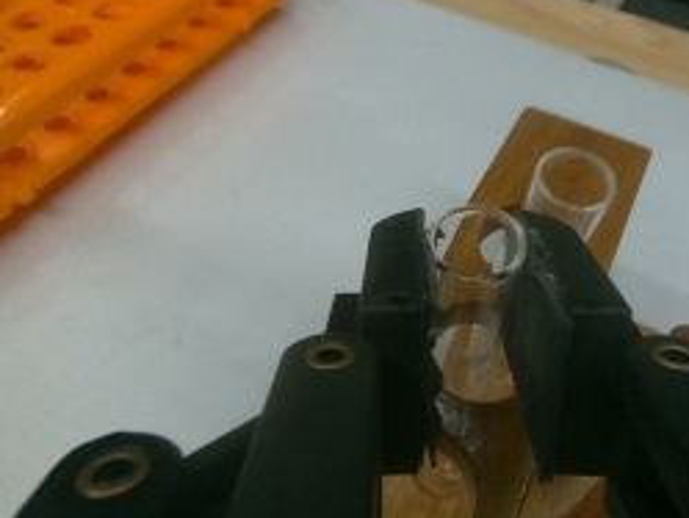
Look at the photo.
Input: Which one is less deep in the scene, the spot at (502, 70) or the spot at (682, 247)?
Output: the spot at (682, 247)
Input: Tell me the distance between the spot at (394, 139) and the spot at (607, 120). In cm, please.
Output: around 10.6cm
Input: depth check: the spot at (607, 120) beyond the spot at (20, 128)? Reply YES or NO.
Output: YES
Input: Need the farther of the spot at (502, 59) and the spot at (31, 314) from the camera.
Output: the spot at (502, 59)
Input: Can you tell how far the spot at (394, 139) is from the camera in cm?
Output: around 27.5cm
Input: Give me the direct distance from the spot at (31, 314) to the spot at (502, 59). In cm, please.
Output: around 24.6cm
